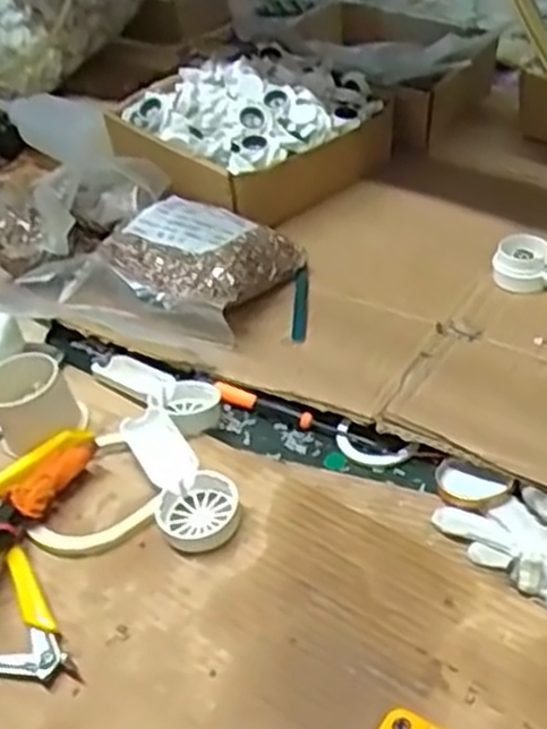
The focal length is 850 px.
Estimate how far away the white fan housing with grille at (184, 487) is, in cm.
53.7
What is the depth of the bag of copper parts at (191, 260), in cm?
67.5
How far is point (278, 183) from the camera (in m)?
0.75
